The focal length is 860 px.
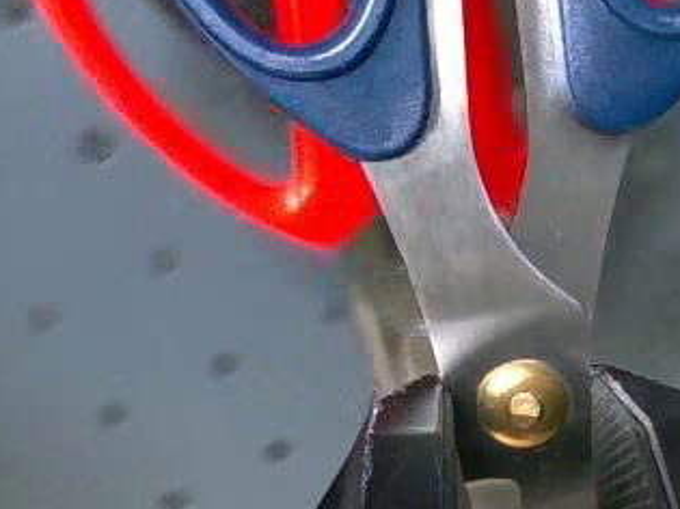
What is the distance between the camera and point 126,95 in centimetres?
14.0

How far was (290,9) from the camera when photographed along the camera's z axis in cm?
11.5

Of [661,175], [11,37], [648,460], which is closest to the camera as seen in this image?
[648,460]

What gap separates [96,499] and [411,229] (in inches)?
4.58

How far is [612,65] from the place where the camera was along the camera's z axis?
0.08m

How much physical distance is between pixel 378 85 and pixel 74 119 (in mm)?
78

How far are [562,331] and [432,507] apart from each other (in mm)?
31

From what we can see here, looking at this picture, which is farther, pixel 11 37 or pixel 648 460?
pixel 11 37

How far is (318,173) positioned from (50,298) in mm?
55

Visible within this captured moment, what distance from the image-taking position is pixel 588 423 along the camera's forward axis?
9.6 cm

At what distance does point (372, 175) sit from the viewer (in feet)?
0.29

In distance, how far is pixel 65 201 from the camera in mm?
152

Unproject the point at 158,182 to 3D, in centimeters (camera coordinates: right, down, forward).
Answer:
(-3.1, -1.2, 15.3)

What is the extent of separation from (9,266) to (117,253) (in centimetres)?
1.8

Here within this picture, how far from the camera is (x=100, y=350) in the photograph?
0.16m

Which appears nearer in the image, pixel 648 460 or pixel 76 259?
pixel 648 460

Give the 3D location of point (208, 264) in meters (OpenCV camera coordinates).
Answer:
(-0.024, 0.002, 0.160)

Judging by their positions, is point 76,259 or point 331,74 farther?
point 76,259

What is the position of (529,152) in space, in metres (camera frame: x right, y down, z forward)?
(0.020, -0.011, 0.088)

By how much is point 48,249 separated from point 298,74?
8.7cm

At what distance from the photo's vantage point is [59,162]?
14.9cm

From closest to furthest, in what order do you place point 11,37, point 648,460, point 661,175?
point 648,460 < point 11,37 < point 661,175

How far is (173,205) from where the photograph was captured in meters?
0.15
